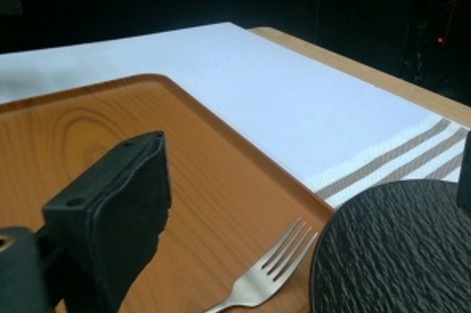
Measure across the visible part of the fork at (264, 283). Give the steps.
Real span: about 2.1 cm
Endpoints: (251, 269), (274, 293)
Span in pixels = sqrt((274 - 251)^2 + (293 - 269)^2) = 33 px
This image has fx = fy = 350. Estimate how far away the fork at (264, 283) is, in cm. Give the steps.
Distance = focal length * real span / span in pixels = 350 * 2.1 / 33 = 22.3 cm
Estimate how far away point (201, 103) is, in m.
0.425
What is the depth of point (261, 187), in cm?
29.8
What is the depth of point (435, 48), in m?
1.865
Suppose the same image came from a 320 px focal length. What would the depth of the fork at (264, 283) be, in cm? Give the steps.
Distance = focal length * real span / span in pixels = 320 * 2.1 / 33 = 20.4 cm
